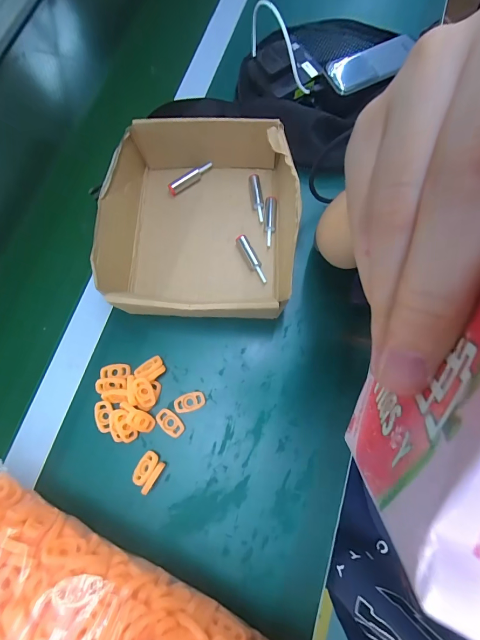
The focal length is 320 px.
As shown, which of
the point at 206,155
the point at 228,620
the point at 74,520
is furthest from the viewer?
the point at 206,155

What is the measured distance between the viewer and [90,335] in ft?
1.199

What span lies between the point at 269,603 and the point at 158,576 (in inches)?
4.10

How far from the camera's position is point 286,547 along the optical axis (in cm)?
30.3

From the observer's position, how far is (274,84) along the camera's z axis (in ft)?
1.365

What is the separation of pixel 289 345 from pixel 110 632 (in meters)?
0.276

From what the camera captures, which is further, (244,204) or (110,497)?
(244,204)

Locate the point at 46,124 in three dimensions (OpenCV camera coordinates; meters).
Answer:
(-0.778, -0.782, 1.288)

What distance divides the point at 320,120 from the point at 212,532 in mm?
471

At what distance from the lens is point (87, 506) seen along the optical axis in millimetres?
314

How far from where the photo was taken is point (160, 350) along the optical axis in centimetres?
36.5

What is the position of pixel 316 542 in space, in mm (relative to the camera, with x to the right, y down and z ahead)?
(72, 207, 300)

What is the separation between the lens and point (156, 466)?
32.2cm

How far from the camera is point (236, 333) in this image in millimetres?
365

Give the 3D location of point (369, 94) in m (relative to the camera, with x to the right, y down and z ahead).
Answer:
(0.161, -0.281, 0.400)

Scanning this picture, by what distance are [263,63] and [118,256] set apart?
0.309 meters

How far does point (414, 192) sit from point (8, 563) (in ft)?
1.117

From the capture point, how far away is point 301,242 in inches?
15.85

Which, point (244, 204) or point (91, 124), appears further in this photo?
point (91, 124)

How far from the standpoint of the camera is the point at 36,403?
1.199 ft

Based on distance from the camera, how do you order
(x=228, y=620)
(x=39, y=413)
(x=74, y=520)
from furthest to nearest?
(x=39, y=413) → (x=74, y=520) → (x=228, y=620)

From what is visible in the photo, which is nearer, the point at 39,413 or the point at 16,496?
the point at 16,496

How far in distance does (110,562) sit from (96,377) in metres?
0.172
